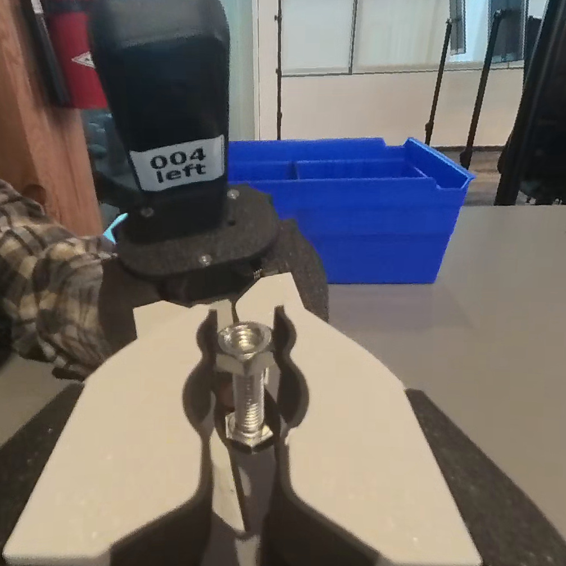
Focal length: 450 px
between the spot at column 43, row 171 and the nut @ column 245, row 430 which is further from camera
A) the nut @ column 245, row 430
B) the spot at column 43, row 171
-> B
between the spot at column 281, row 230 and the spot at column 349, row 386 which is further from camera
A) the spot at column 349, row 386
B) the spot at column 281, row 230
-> B
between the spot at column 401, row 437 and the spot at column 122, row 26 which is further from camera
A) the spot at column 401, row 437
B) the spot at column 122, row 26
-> B
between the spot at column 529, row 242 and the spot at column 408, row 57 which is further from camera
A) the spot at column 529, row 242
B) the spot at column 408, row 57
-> B
